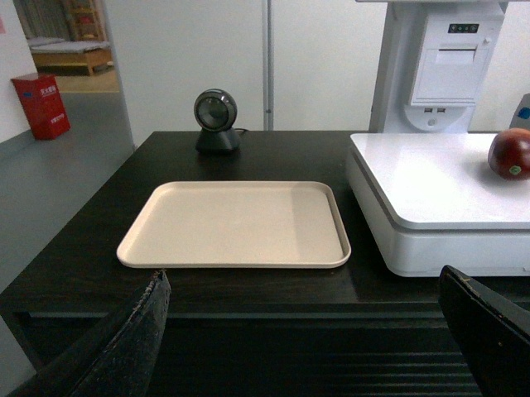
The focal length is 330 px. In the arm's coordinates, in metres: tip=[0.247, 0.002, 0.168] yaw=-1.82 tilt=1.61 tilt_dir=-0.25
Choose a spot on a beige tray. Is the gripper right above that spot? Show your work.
Beige tray: pixel (236, 223)
Going straight down, the gripper lands: below the picture
Gap right in the picture ≈ -0.058 m
Gap up in the picture ≈ 0.347 m
Picture right, in the arm's axes = (cos(yaw), sin(yaw)) = (cos(-1.82), sin(-1.82)) = (-0.247, -0.969)
Picture up, in the arm's axes = (-sin(yaw), cos(yaw)) = (0.969, -0.247)
Move = gap right × picture right + gap up × picture up = -0.058 × (-0.247, -0.969) + 0.347 × (0.969, -0.247) = (0.351, -0.030) m
Target = tip + move = (0.247, 0.002) + (0.351, -0.030) = (0.598, -0.028) m
Length of the move = √(0.351² + (-0.030)²) = 0.352 m
Lined up (within 0.02 m)? 0.352 ≥ 0.02, so no
